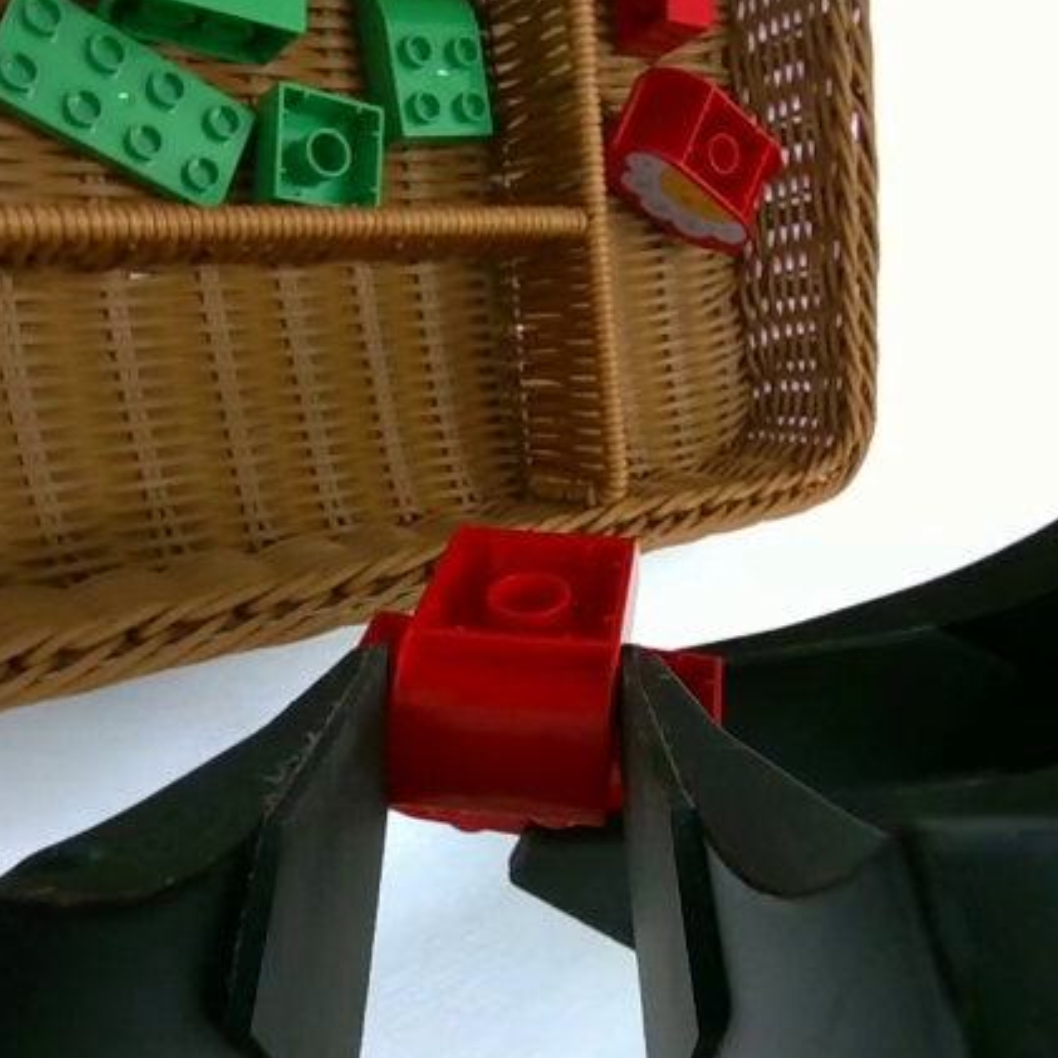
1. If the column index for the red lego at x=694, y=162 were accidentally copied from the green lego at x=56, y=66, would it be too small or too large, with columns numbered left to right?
too small
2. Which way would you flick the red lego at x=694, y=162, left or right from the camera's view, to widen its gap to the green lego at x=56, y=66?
right
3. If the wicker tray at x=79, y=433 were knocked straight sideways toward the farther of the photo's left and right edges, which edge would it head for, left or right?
right
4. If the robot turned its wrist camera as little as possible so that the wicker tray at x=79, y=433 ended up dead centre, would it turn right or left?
left
